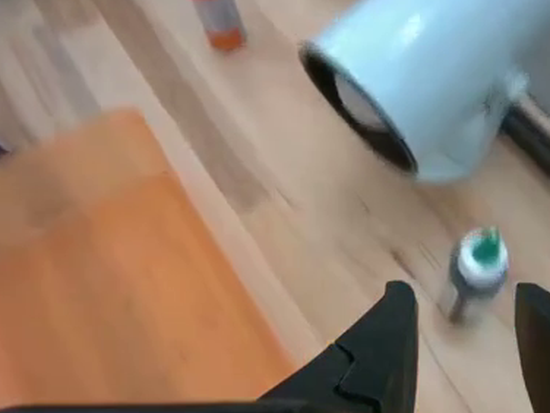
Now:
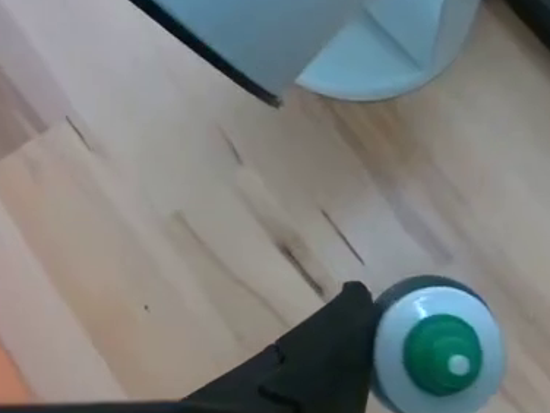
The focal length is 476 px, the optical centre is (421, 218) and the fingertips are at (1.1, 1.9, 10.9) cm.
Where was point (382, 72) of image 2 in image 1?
[446, 171]
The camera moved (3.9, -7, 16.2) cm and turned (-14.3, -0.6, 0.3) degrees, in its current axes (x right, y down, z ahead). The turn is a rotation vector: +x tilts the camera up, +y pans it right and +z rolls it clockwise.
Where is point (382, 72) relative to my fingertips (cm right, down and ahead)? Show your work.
Match in image 1: (446, 171)
Lens distortion: small
With the camera's turn undone = (446, 171) rotated by (14.3, 0.6, -0.3) degrees = (452, 45)
Parallax in x = 452 - 382 = 70 px
Pixels from centre = 452 - 421 = 31 px
Depth = (focal length · move right - pixels from centre · move ahead) / parallax = (476 · 3.9 - 31 · 16.2) / 70 = (1856.4 - 502.2) / 70 = 1354.2 / 70 = 19.3 cm
Right of the camera = (x - centre x) · depth / focal length = (382 - 421) · 19.3 / 476 = -1.6 cm
Down from the camera = (y - centre y) · depth / focal length = (72 - 218) · 19.3 / 476 = -5.9 cm
Offset = (right, down, depth) - fingertips = (-1.6, -5.9, 19.3) - (1.1, 1.9, 10.9) = (-2.7, -7.8, 8.4) cm
If I closed now, would that point be between the fingertips? no
